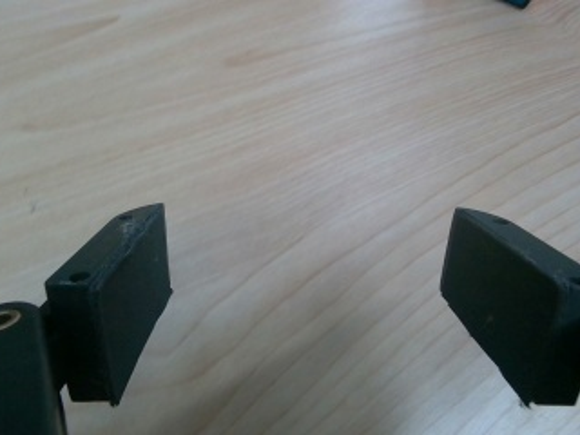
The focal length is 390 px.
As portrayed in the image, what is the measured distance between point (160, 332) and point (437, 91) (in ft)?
0.509

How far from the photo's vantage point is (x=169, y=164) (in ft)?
0.501

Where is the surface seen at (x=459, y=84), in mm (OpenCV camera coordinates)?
(78, -62, 185)

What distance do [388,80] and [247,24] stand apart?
7.5 cm

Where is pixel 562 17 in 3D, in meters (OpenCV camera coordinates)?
(0.144, -0.106, 0.214)

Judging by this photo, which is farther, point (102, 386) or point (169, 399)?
point (169, 399)

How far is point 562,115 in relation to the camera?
0.593 ft

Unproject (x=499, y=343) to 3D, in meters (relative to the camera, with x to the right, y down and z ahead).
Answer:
(0.043, 0.026, 0.082)

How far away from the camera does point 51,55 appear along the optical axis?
0.176 metres

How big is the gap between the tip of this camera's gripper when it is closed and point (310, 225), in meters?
0.032

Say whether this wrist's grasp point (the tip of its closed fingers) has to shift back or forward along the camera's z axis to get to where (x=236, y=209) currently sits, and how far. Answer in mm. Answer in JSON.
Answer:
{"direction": "forward", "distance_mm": 32}

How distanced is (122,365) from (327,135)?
4.77 inches

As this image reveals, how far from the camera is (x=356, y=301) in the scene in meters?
0.133

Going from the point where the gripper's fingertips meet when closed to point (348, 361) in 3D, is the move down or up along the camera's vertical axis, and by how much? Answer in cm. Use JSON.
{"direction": "down", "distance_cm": 3.7}

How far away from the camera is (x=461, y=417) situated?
119mm

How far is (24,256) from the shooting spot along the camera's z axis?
131 mm

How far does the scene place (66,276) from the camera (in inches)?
2.57

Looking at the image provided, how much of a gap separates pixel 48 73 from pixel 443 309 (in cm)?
19.0

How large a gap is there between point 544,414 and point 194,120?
0.156 meters

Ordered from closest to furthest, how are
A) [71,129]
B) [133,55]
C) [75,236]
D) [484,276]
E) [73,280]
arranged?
[73,280]
[484,276]
[75,236]
[71,129]
[133,55]

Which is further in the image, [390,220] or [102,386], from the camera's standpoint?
[390,220]

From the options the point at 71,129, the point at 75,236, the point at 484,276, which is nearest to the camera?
the point at 484,276

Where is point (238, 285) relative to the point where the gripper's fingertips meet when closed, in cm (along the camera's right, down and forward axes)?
(-2.1, 1.5, 1.8)

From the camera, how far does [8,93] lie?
0.537 feet

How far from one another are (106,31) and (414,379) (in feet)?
0.656

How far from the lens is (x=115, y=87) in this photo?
16.9cm

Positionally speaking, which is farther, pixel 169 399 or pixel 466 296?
pixel 169 399
